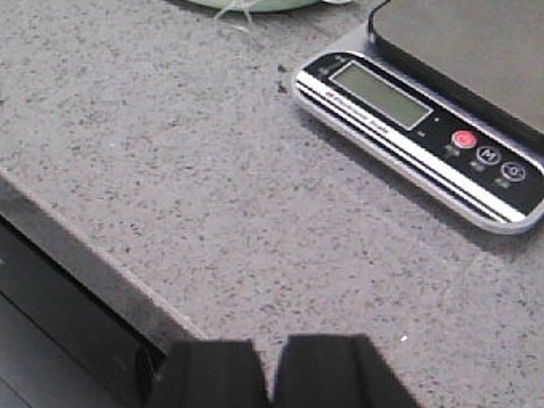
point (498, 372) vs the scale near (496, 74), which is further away Of point (498, 372) and the scale near (496, 74), the one farther from the camera is the scale near (496, 74).
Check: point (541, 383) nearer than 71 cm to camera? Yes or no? yes
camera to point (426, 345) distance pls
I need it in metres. The depth of point (426, 345) is 0.349 m.
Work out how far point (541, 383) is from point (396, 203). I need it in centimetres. Point (396, 203) lies at a distance from point (541, 383) of about 10.9 cm.
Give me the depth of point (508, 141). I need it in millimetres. The z-distance from the camera to point (508, 141) is 403 mm.
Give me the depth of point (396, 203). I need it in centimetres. Point (396, 203) has a depth from the camera of 39.9 cm.
